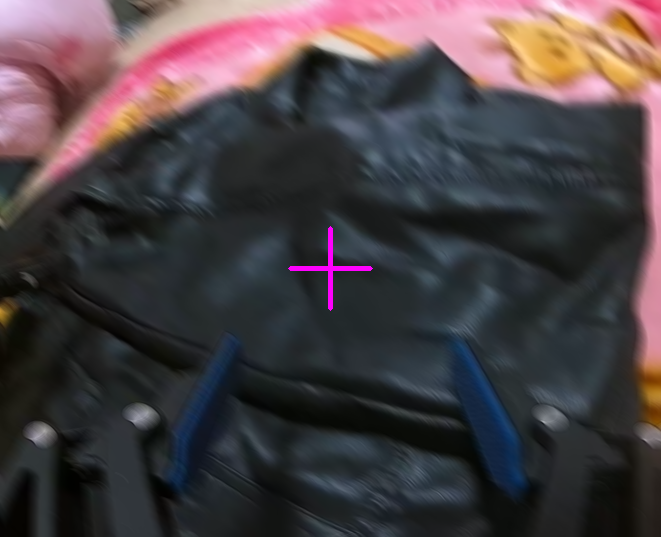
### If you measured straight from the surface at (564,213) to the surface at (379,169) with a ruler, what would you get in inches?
The actual distance between the surface at (564,213) and the surface at (379,169) is close to 3.6in.

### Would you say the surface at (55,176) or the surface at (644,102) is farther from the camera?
Of the surface at (55,176) and the surface at (644,102), the one farther from the camera is the surface at (55,176).

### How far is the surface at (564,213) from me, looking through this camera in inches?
The distance between the lens and the surface at (564,213) is 5.3in.

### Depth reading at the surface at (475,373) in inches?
The distance from the camera to the surface at (475,373) is 3.5in.

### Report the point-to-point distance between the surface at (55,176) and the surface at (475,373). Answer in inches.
The direct distance between the surface at (55,176) and the surface at (475,373) works out to 25.2in.

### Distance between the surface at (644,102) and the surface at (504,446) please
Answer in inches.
From the surface at (644,102) to the surface at (504,446) it is 11.5in.

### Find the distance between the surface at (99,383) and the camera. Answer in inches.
From the viewpoint of this photo, the surface at (99,383) is 7.5in away.

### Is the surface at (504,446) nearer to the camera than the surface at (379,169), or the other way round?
Weighing the surface at (379,169) against the surface at (504,446) for camera distance, the nearer is the surface at (504,446).

